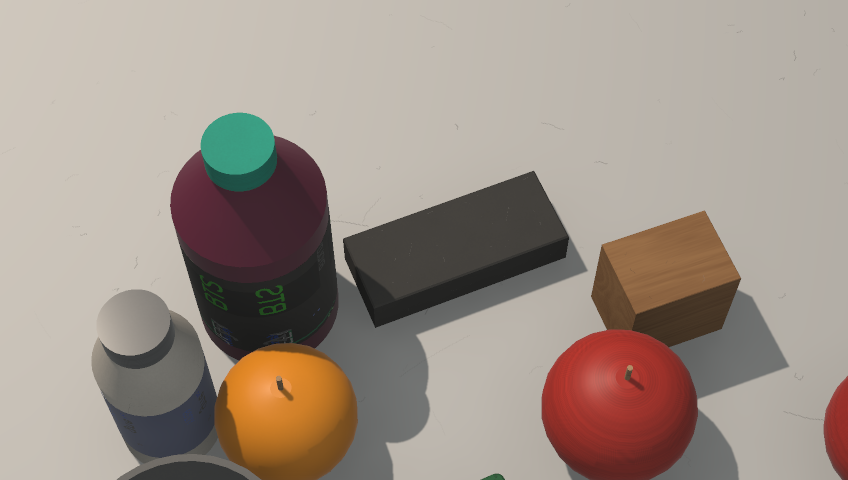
How far is pixel <85, 150> from where the picture was taken in inches? -> 30.7
depth of the box at <455, 248>
Measure in inches. -> 28.5
Is the bottle at <154, 377> nearer the camera than pixel <723, 331>, or is it the reverse? -> bottle at <154, 377>
need distance the bottle at <154, 377> to the box at <455, 248>
Measure in inches. -> 6.7
dist the block at <666, 281> to pixel <723, 331> in inches? -> 2.5
